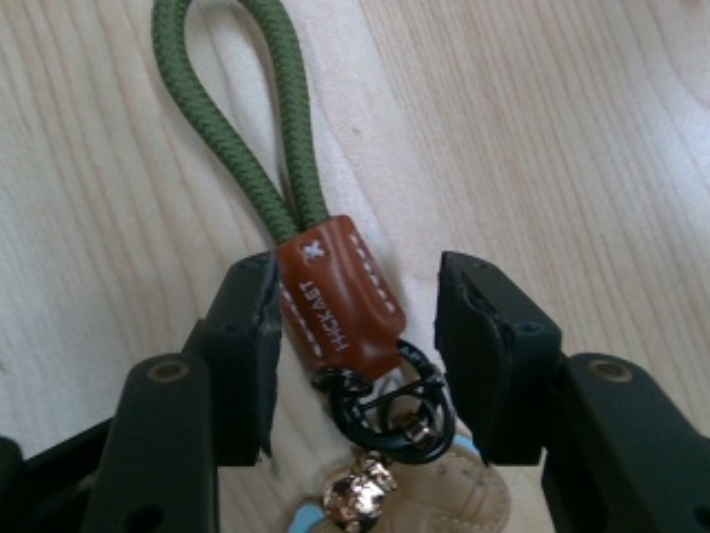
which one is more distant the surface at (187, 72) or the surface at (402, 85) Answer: surface at (402, 85)
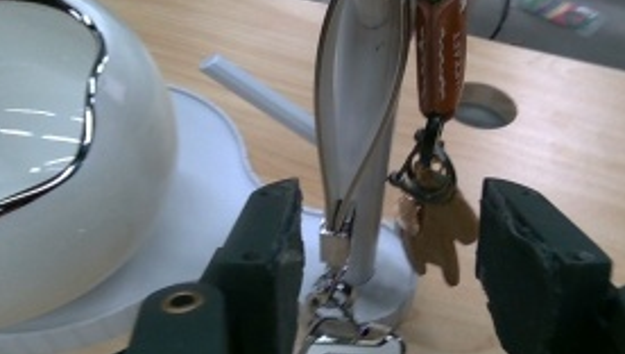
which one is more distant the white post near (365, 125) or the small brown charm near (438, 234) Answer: small brown charm
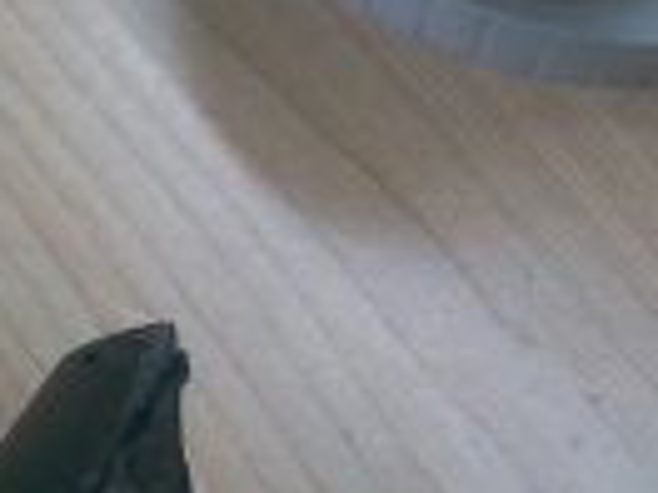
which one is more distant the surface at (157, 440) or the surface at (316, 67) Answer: surface at (316, 67)
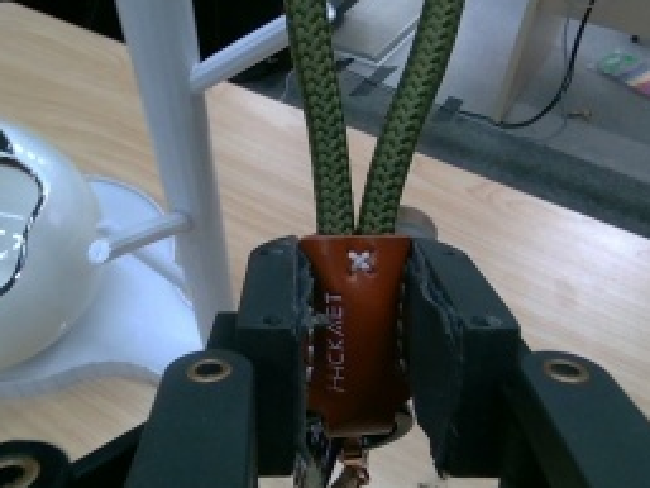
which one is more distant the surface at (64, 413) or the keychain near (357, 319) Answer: surface at (64, 413)
